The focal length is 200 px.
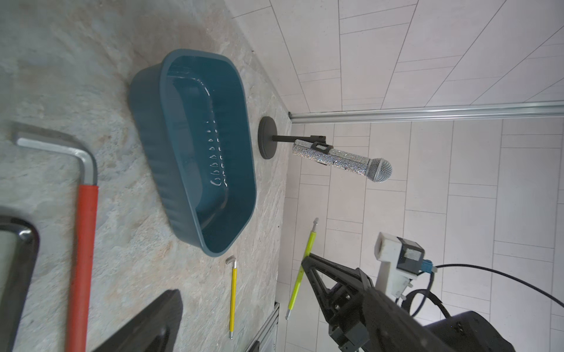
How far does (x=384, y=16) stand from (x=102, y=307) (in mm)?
580

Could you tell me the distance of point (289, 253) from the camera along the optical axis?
792mm

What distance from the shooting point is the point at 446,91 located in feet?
1.831

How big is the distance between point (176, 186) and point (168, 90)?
123 millimetres

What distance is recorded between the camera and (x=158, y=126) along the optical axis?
194 millimetres

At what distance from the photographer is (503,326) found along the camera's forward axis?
1.931ft

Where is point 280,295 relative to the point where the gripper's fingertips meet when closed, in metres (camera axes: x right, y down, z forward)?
(0.025, 0.369, 0.699)

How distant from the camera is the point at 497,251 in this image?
0.601 meters

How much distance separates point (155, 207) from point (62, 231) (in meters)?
0.088

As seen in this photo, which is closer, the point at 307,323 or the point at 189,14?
the point at 189,14

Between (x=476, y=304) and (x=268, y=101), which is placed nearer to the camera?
(x=268, y=101)

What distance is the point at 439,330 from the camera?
0.752 ft

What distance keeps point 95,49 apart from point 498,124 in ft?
3.202

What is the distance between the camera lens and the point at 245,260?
1.641ft

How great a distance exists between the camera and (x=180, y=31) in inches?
10.50

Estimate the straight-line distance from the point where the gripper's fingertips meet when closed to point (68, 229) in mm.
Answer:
198

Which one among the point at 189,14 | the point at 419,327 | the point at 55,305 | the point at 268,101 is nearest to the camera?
the point at 419,327

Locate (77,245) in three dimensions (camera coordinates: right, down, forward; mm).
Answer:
(-180, 52, 180)

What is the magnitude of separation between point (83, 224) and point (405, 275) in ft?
1.175

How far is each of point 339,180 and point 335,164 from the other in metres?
0.319

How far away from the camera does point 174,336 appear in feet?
0.281

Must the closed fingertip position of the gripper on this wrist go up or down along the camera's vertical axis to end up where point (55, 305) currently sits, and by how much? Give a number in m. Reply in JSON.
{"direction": "down", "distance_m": 0.047}

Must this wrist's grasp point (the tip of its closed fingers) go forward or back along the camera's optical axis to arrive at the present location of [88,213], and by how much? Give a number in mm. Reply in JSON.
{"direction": "forward", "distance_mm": 81}

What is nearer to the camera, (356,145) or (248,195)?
(248,195)

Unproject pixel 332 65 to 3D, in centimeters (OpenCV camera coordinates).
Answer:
(15.0, -28.7, 50.4)

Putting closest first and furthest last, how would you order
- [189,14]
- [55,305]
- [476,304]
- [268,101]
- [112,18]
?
[55,305] → [112,18] → [189,14] → [268,101] → [476,304]

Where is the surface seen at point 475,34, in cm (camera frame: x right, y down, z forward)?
(38.5, -27.1, 37.8)
